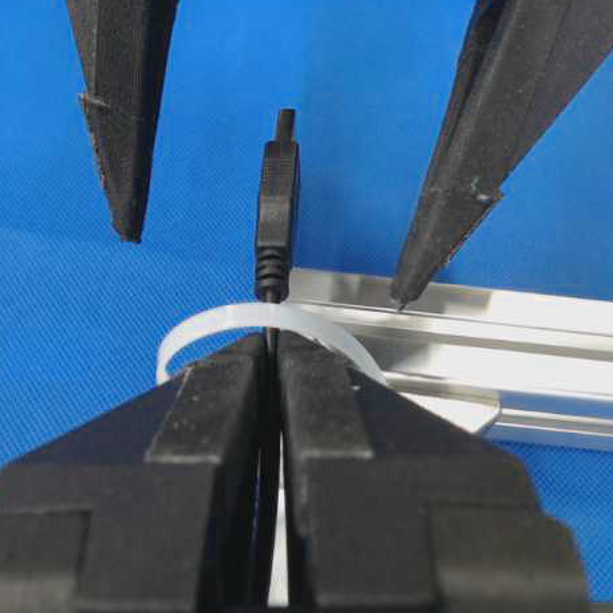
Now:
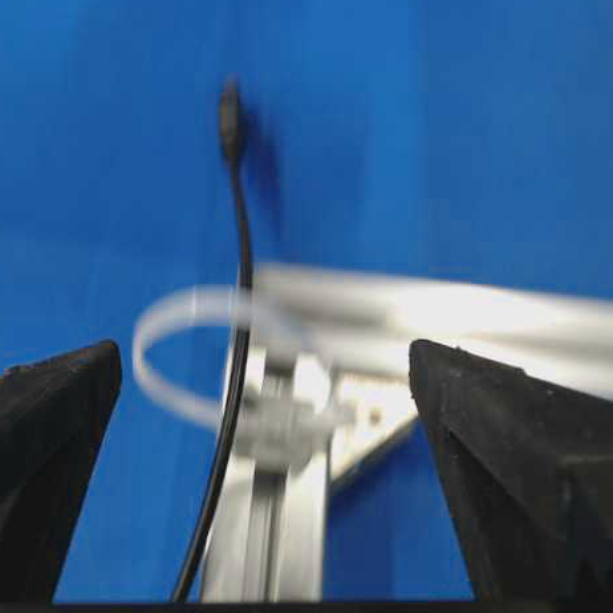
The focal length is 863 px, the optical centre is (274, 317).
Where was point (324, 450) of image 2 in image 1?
hidden
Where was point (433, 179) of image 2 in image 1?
hidden
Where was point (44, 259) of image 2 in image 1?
[51, 254]
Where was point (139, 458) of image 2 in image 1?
hidden
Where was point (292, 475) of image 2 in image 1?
hidden
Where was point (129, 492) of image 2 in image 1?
hidden
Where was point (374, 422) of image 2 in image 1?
hidden
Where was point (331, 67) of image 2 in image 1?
[366, 37]
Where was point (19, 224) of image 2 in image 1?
[23, 216]
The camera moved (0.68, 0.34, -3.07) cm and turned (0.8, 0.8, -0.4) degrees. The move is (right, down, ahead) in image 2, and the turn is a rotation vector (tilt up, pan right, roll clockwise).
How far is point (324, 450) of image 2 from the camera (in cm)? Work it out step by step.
In image 1: hidden, so can't triangulate
Depth ≈ 21.8 cm
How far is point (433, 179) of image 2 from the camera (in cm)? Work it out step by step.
In image 1: hidden, so can't triangulate
Depth ≈ 30.5 cm
